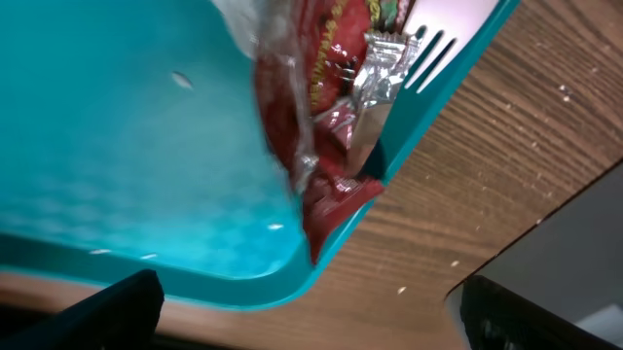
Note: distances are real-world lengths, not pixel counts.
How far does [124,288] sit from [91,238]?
13.2cm

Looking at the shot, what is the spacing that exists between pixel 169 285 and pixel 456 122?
190mm

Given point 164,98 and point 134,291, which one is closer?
point 134,291

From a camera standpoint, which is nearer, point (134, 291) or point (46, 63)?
point (134, 291)

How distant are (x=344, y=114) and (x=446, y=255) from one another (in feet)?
0.464

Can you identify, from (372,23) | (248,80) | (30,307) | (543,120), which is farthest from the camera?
(30,307)

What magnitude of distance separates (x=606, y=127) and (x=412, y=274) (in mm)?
136

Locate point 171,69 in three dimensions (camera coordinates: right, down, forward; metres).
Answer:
(-0.056, -0.042, 0.124)

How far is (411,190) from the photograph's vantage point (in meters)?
0.174

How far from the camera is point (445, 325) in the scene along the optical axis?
265 mm

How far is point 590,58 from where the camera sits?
13.2 cm

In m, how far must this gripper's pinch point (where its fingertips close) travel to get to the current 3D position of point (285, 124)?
0.050

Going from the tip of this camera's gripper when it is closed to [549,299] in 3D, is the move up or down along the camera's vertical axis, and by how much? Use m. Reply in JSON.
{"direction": "down", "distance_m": 0.035}

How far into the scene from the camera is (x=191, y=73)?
0.125 m

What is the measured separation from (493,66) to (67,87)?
0.176 m

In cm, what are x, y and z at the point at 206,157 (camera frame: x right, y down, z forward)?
(-5.1, -0.9, 15.1)

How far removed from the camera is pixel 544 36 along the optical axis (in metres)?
0.126

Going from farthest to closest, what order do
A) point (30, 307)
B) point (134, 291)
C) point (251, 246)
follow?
point (30, 307) > point (251, 246) > point (134, 291)

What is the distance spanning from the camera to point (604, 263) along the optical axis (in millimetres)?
157

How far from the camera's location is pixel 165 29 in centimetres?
11.5

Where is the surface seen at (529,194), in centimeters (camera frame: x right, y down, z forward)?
(12.3, 1.1, 17.9)

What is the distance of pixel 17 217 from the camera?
0.555 feet

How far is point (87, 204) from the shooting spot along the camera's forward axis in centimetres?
16.6

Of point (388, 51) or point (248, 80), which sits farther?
point (248, 80)

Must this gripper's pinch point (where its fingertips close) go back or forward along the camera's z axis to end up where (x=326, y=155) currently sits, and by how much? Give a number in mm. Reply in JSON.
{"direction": "forward", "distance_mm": 22}

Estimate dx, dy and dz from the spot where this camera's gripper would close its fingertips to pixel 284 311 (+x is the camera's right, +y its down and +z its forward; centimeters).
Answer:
(-2.1, 7.1, 14.9)

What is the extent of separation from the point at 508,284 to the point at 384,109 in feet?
0.511
